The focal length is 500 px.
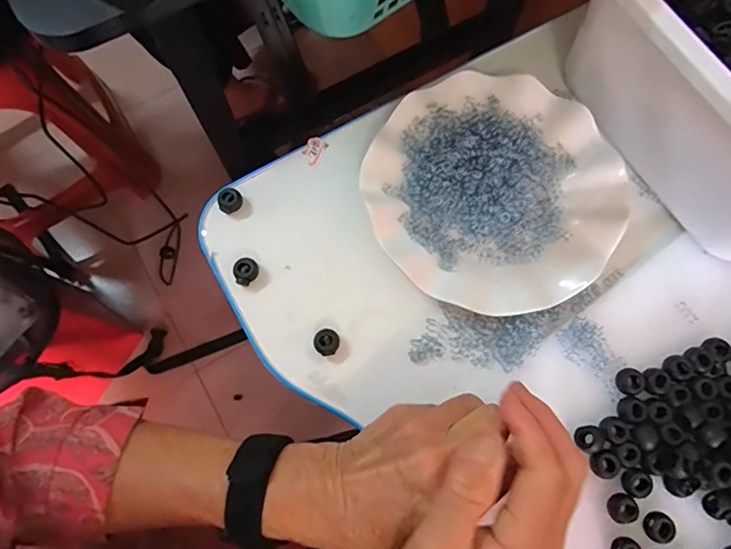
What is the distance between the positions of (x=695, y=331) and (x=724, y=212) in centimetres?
8.3

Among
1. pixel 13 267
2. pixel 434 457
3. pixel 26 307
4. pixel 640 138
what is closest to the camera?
pixel 434 457

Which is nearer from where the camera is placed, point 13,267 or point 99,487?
point 99,487

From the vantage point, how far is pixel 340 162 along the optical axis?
392 mm

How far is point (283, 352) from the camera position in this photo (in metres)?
0.35

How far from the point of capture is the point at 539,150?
37.8 cm

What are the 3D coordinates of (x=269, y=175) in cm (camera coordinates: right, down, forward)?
(-7.4, -7.7, 38.7)

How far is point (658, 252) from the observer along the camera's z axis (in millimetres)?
370

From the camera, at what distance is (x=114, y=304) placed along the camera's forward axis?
3.532 feet

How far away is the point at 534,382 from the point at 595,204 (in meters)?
0.14

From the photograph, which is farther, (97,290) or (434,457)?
(97,290)

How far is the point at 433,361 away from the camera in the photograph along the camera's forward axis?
0.35 meters

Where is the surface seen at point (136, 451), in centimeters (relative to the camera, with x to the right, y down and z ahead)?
(-13.5, 10.4, 29.3)

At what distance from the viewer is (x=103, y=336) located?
928 millimetres

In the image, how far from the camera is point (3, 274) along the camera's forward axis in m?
0.85

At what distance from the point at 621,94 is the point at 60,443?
0.43 m

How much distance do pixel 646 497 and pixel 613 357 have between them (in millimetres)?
90

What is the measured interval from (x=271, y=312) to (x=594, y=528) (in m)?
0.26

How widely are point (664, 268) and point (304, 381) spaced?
273mm

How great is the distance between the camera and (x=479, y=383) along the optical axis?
0.35 meters

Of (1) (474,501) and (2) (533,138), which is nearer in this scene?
(1) (474,501)

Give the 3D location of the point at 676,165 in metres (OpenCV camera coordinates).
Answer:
(0.216, -0.076, 0.347)

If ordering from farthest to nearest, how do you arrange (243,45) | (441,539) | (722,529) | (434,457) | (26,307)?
(26,307) > (243,45) > (722,529) > (434,457) > (441,539)
